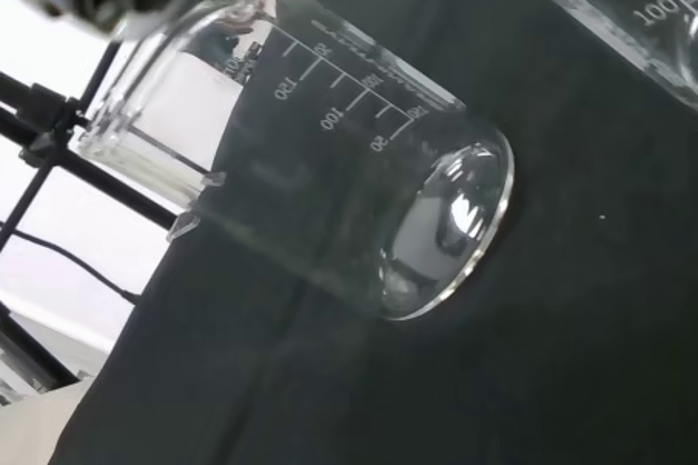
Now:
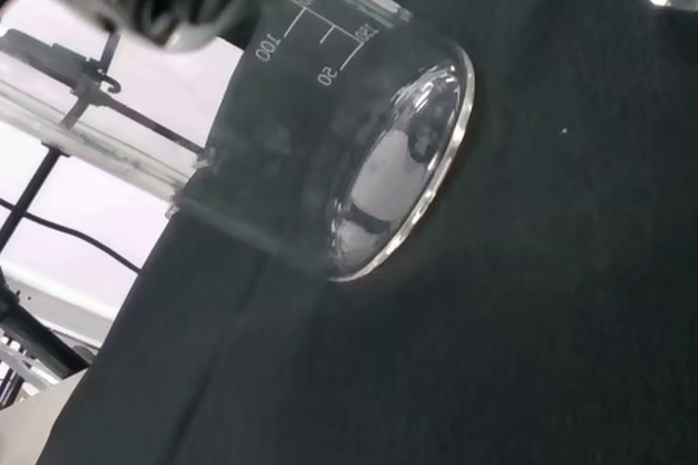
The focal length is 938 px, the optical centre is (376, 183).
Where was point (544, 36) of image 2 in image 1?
[582, 129]
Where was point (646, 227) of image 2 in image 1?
[687, 302]
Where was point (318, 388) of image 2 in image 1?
[380, 412]
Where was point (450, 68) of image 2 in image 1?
[488, 144]
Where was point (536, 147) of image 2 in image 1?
[583, 224]
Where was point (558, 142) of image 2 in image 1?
[603, 223]
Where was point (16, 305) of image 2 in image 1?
[7, 318]
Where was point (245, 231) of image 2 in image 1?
[317, 276]
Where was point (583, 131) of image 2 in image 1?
[625, 217]
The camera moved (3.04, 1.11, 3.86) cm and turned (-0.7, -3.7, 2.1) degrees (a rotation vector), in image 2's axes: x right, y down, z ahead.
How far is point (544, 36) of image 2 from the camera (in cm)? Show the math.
Same point in image 1: (582, 129)
Lens distortion: small
Without the rotation = (582, 129) rotated by (0.7, 3.7, -2.1) degrees = (644, 108)
Shift in x = 644 − 544 = 100 px
Pixels from centre = 644 − 376 = 268 px
Depth = (focal length × move right − pixels from centre × move ahead) / shift = (938 × 3.04 − 268 × 3.86) / 100 = (2851.52 − 1034.48) / 100 = 1817.04 / 100 = 18.2 cm
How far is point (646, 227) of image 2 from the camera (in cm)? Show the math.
Same point in image 1: (687, 302)
Lens distortion: small
Without the rotation = (687, 302) rotated by (0.7, 3.7, -2.1) degrees = (759, 280)
Shift in x = 759 − 646 = 113 px
Pixels from centre = 759 − 376 = 383 px
Depth = (focal length × move right − pixels from centre × move ahead) / shift = (938 × 3.04 − 383 × 3.86) / 113 = (2851.52 − 1478.38) / 113 = 1373.14 / 113 = 12.2 cm
